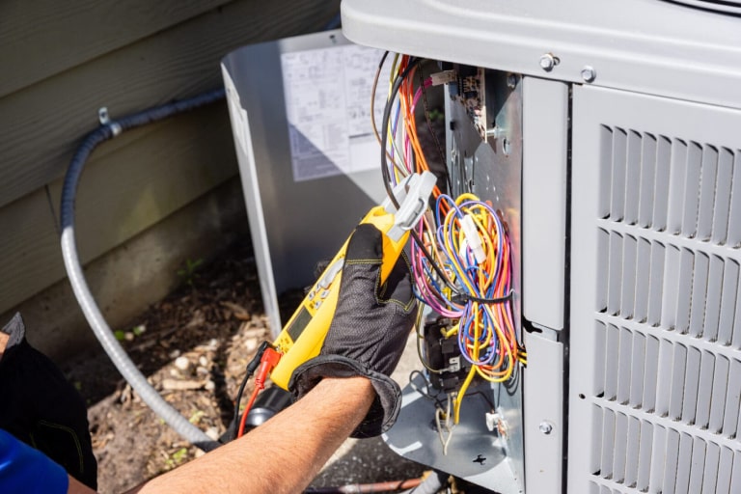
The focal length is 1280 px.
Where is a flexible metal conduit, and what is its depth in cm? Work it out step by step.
Location: (80, 277)
Endpoints: (112, 121), (178, 433)
Size in the image = √((178 − 112)² + (433 − 121)²) = 319 px
Actual size ≈ 40.4 cm
Depth = focal length × actual size / size in the image = 1280 × 40.4 / 319 = 162.1 cm
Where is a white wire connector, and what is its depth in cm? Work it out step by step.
Location: (473, 238)
Endpoints: (465, 215), (481, 261)
Size in the image = √((481 − 465)² + (261 − 215)²) = 49 px
Actual size ≈ 4.8 cm
Depth = focal length × actual size / size in the image = 1280 × 4.8 / 49 = 125.4 cm
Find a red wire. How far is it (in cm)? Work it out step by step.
Location: (248, 410)
Endpoints: (237, 436), (258, 386)
Size in the image = √((258 − 237)² + (436 − 386)²) = 54 px
Actual size ≈ 5.7 cm
Depth = focal length × actual size / size in the image = 1280 × 5.7 / 54 = 135.1 cm
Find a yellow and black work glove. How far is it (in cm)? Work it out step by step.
Location: (366, 330)
Endpoints: (354, 436), (377, 230)
Size in the image = √((377 − 354)² + (436 − 230)²) = 207 px
Actual size ≈ 20.6 cm
Depth = focal length × actual size / size in the image = 1280 × 20.6 / 207 = 127.4 cm
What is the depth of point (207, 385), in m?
1.791
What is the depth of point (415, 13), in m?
1.148
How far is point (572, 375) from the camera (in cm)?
120.0
